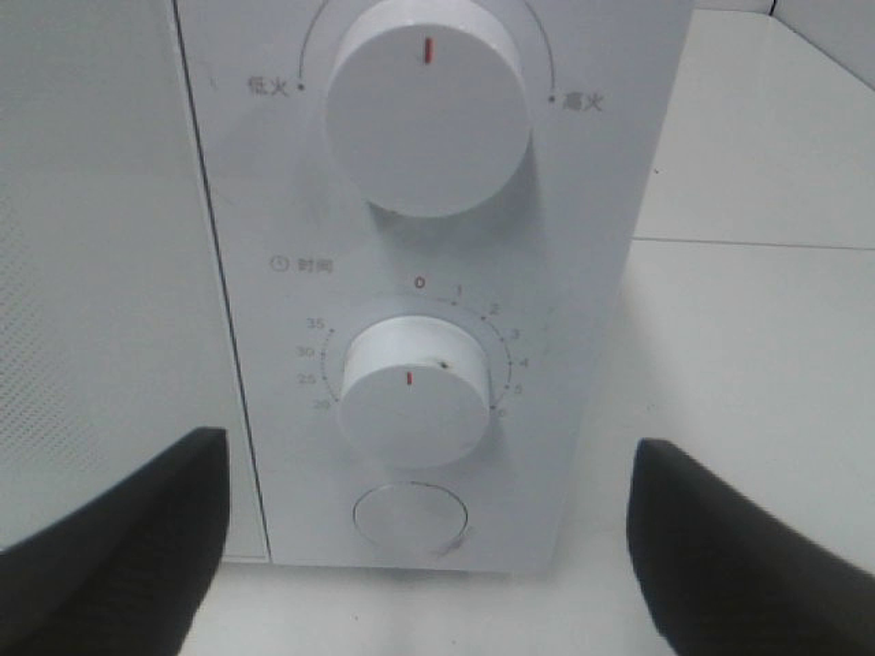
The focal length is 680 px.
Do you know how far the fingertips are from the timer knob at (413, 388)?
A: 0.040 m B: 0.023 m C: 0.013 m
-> A
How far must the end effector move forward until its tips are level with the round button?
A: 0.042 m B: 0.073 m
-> B
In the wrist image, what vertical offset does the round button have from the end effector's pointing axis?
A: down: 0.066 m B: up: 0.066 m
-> A
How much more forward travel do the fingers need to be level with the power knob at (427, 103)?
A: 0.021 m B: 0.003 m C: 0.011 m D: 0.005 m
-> A
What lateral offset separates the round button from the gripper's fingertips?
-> left: 0.008 m
